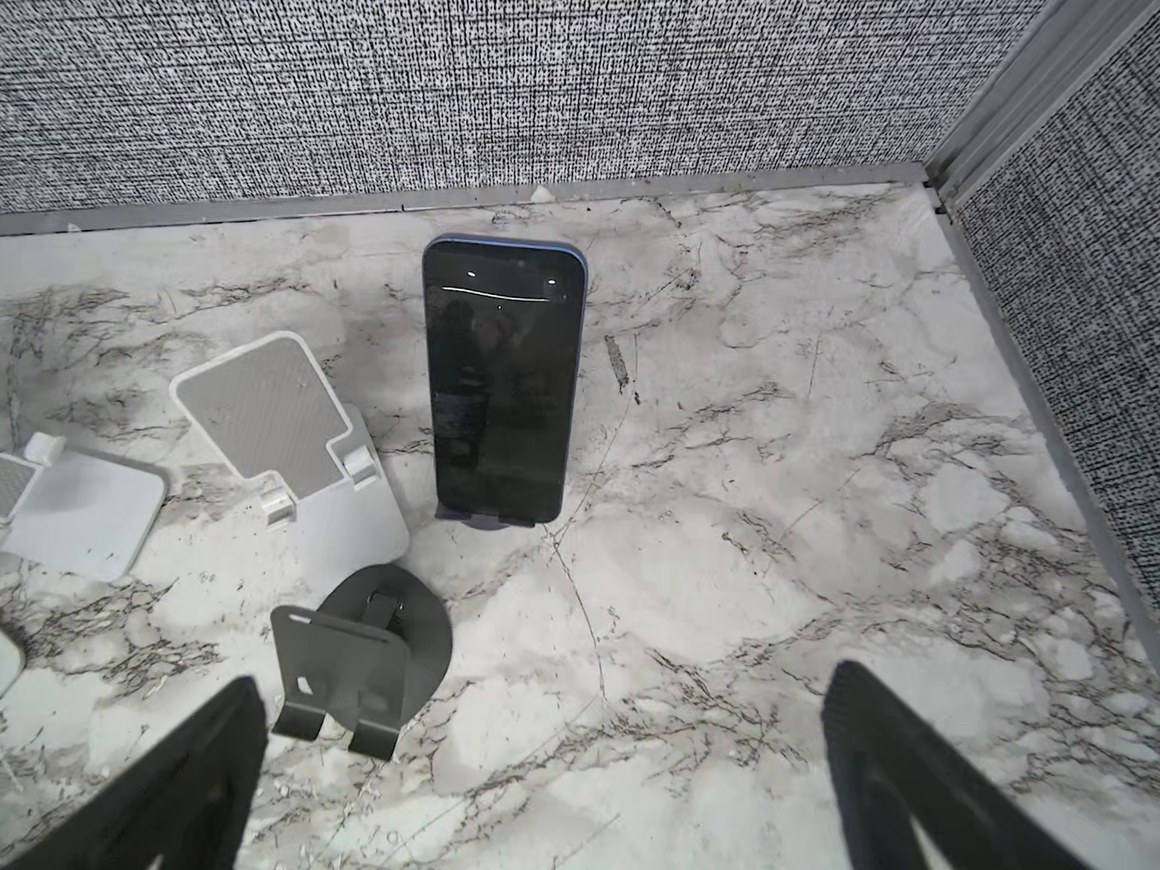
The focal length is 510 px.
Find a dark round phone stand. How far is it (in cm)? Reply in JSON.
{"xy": [366, 653], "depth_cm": 20.7}
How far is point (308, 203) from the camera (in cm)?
45.0
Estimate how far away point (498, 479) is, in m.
0.27
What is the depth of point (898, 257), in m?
0.41
